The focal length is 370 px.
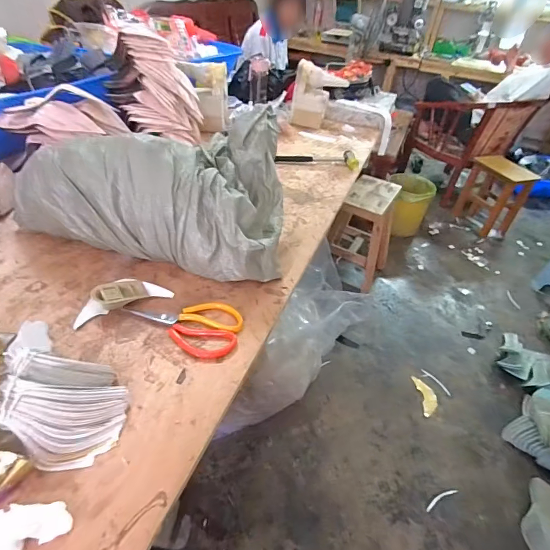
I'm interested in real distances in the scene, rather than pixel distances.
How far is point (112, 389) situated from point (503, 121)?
2.53 m

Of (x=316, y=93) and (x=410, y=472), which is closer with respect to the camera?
(x=410, y=472)

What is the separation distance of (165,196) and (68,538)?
1.484ft

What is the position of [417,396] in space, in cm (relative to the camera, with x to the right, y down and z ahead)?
(52.3, 44.5, 133.8)

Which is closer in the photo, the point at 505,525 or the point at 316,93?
the point at 505,525

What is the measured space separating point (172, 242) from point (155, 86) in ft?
1.94

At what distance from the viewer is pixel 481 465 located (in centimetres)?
115.0

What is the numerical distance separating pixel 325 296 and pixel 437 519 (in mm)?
707

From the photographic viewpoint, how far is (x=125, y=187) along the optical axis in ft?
1.96

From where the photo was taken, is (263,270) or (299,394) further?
(299,394)

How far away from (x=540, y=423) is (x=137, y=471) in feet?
4.30

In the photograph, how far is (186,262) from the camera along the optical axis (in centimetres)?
64.4

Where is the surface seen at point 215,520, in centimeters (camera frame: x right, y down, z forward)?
(-15.9, 66.2, 99.0)

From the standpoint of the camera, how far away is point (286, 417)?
1248mm

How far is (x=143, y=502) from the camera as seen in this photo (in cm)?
39.2

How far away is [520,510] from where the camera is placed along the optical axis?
105.4cm

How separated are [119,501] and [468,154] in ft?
8.66

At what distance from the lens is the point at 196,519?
984mm

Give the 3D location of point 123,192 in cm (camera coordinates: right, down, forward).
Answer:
(-24.9, -13.5, 59.9)

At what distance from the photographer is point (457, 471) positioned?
114.1 centimetres

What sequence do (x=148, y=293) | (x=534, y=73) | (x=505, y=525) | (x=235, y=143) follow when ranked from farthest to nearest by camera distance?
1. (x=534, y=73)
2. (x=505, y=525)
3. (x=235, y=143)
4. (x=148, y=293)

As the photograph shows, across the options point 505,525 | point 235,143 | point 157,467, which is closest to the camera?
point 157,467
